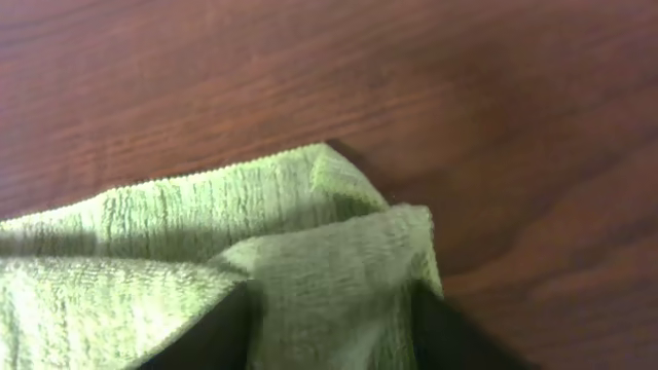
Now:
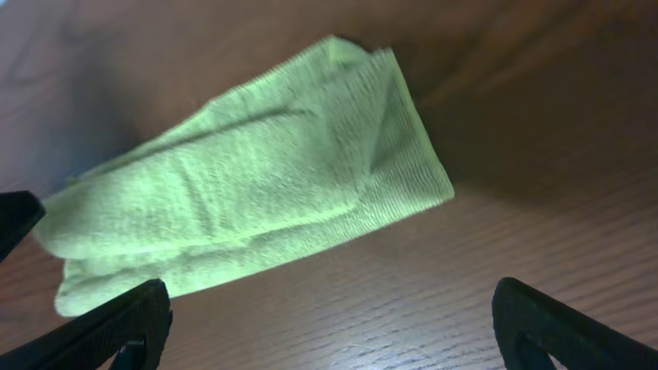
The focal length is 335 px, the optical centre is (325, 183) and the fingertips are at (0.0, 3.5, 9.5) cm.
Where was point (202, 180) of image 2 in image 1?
[40, 338]
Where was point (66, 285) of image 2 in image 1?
out of view
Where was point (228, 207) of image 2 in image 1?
out of view
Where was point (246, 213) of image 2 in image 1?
out of view
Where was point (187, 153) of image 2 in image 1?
[24, 283]
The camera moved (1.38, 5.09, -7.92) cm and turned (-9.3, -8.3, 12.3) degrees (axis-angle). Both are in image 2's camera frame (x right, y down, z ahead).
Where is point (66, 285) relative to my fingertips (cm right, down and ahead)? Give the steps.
Match in image 1: out of view, so can't triangulate
Estimated depth ≈ 26.2 cm
Right of the camera ≈ -20.6 cm
Down from the camera ≈ 8.1 cm
From the fingertips = (right, down, depth) − fingertips = (-20.6, 8.1, 26.2) − (0.0, 3.5, 9.5) = (-20.6, 4.6, 16.7) cm
Between the fingers? no
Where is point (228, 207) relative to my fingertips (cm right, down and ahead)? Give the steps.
Match in image 1: out of view, so can't triangulate
Estimated depth ≈ 21.7 cm
Right of the camera = (x − centre x) × depth ÷ focal length = (228 − 325) × 21.7 ÷ 335 = -6.3 cm
Down from the camera = (y − centre y) × depth ÷ focal length = (207 − 183) × 21.7 ÷ 335 = 1.6 cm
From the fingertips = (right, down, depth) − fingertips = (-6.3, 1.6, 21.7) − (0.0, 3.5, 9.5) = (-6.3, -1.9, 12.2) cm
Between the fingers? no
